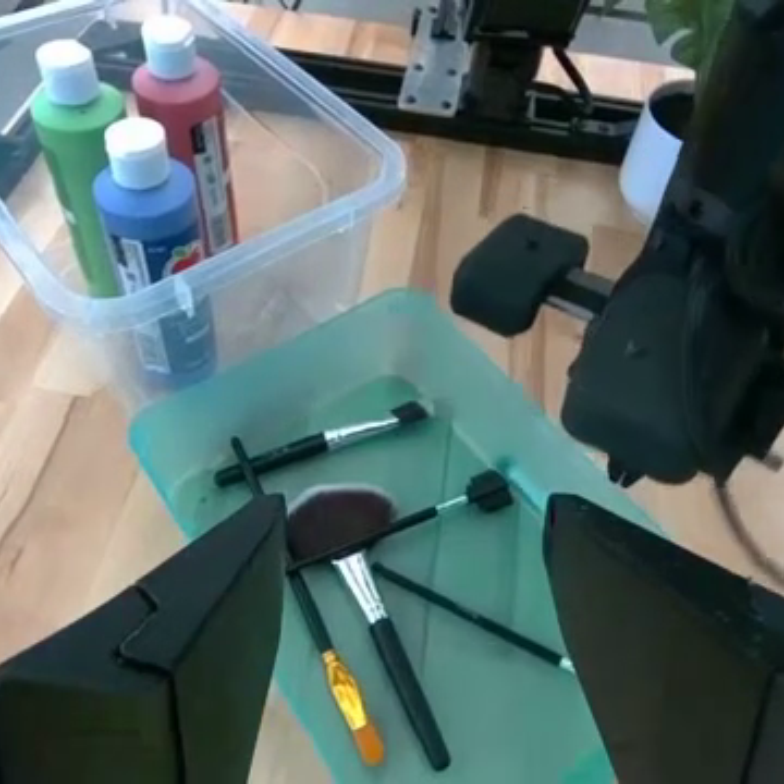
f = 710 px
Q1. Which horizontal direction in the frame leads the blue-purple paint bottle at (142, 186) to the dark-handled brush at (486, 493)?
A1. Right

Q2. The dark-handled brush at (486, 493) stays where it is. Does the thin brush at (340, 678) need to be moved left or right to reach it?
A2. Right

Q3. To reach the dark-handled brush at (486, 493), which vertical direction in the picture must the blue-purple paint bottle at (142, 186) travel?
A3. Down

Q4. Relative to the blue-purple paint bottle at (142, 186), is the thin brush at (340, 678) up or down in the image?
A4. Down

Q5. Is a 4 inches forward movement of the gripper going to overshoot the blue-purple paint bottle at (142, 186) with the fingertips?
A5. No

